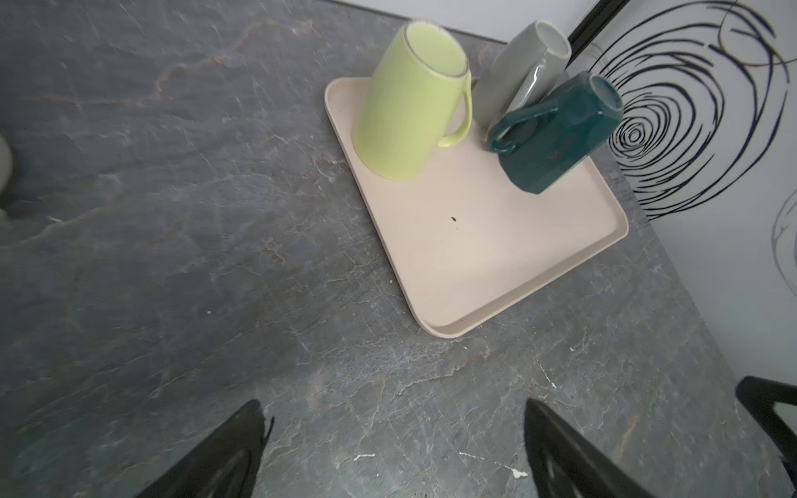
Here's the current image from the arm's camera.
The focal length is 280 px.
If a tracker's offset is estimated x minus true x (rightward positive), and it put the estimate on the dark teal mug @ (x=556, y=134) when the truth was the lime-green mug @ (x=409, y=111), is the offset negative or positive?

positive

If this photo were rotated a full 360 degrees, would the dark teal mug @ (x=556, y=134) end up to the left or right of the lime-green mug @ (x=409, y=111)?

right

